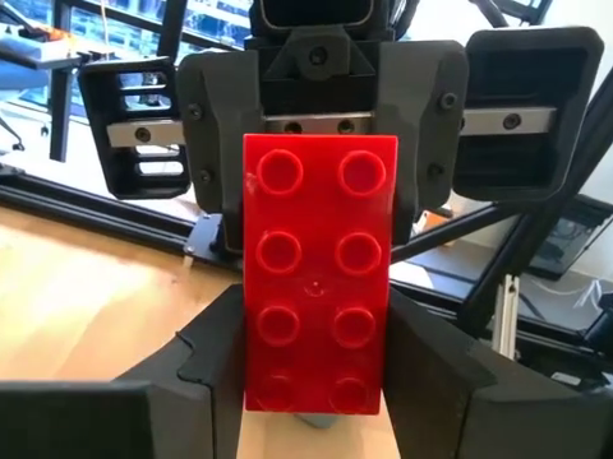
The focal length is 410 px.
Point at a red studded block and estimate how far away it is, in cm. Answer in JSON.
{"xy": [319, 177], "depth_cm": 8.7}
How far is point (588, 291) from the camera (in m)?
3.111
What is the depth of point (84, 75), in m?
0.156
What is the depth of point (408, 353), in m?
0.080
